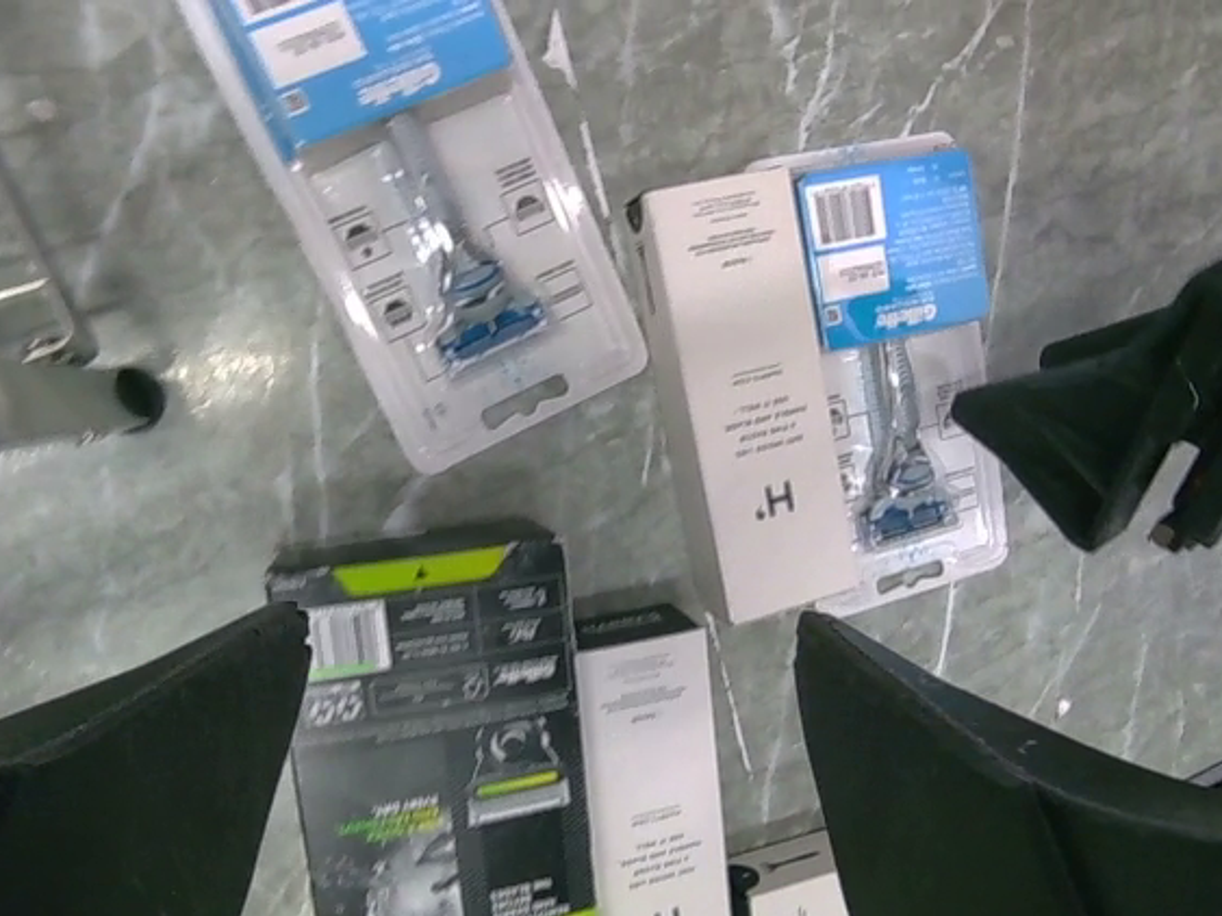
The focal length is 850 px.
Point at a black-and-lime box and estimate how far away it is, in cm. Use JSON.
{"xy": [439, 732], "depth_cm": 28.1}
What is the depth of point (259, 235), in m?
0.297
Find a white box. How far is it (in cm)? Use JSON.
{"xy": [719, 248], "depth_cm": 30.8}
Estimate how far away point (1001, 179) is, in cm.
37.7
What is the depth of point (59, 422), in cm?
21.0
